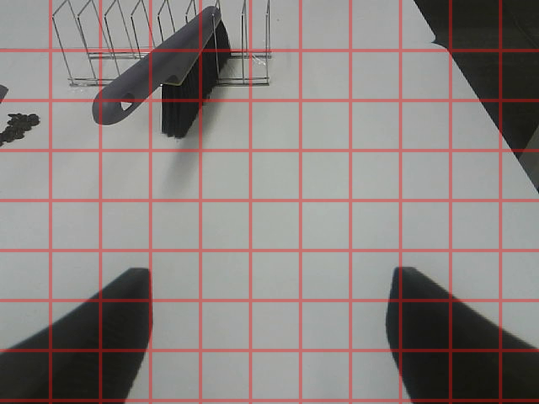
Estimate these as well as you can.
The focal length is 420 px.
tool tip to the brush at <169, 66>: 15.7 inches
